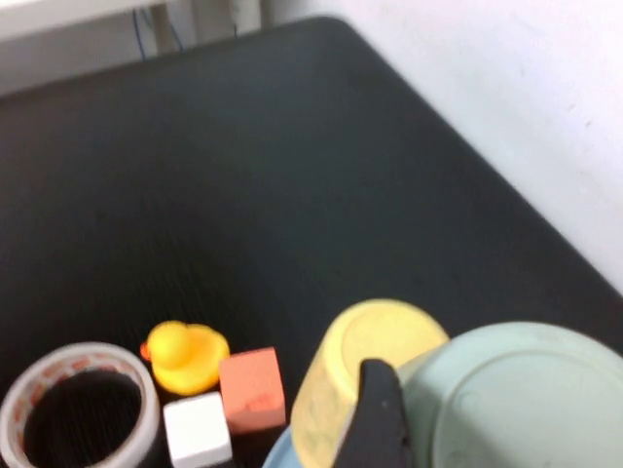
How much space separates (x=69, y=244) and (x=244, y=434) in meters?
0.227

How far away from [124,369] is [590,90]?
0.414 meters

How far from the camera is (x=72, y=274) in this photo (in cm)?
47.5

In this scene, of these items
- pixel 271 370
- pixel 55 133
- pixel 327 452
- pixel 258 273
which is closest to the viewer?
pixel 327 452

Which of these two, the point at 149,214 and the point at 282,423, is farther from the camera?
the point at 149,214

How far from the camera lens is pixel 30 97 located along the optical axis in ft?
2.010

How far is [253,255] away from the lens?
0.489 meters

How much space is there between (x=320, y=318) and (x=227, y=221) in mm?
127

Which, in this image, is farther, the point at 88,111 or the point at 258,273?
the point at 88,111

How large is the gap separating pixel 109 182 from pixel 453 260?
1.031ft

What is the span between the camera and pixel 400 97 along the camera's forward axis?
2.059 ft

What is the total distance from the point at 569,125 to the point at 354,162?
18.8 centimetres

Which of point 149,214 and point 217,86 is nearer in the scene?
point 149,214

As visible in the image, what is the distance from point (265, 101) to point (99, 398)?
34.5cm

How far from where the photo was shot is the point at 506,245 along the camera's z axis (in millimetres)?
507

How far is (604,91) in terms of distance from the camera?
1.510 feet

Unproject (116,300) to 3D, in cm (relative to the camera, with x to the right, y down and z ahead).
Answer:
(-14.6, 4.6, 45.9)

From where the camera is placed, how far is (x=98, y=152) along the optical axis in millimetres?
565

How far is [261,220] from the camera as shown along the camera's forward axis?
514 millimetres

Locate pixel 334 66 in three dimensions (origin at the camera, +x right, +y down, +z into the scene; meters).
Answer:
(0.034, -0.195, 0.658)

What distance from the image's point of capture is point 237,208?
0.524m

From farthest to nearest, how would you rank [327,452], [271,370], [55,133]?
1. [55,133]
2. [271,370]
3. [327,452]

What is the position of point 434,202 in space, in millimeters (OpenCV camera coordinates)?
(119, -35, 534)
